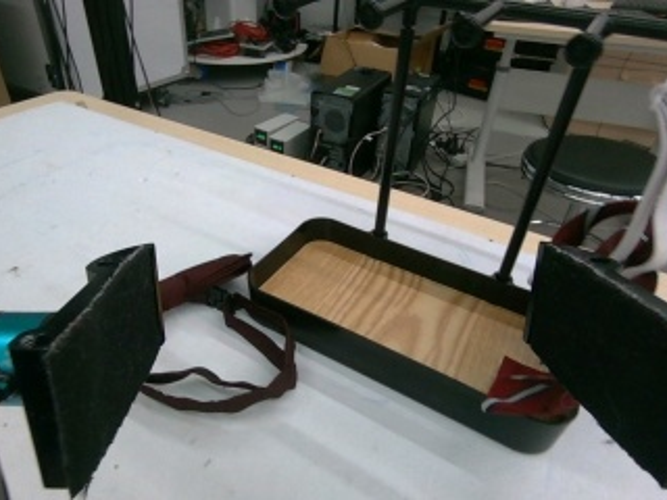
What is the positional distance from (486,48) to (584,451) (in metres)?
2.485

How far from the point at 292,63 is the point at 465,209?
1.807 m

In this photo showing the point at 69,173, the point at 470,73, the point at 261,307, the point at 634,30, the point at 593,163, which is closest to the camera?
the point at 634,30

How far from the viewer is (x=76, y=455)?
0.198 feet

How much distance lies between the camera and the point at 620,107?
1.650m

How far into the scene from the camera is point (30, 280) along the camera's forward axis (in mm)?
313

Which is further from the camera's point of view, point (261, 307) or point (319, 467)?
point (261, 307)

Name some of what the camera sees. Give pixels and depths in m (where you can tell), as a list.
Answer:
- bow tie (203, 280)
- tray (376, 361): 0.259 m

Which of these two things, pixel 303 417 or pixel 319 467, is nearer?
pixel 319 467

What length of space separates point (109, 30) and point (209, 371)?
1.315 meters

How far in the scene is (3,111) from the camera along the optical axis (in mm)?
599

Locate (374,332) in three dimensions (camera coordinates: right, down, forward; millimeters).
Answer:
(25, 52, 289)

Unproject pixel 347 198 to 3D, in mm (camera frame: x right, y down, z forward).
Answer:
(12, -49, 435)

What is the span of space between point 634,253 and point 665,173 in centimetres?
3.4

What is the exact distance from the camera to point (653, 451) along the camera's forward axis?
0.071 metres

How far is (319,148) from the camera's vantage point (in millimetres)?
1672

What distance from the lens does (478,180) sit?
170.8 centimetres

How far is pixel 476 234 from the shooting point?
43.8cm
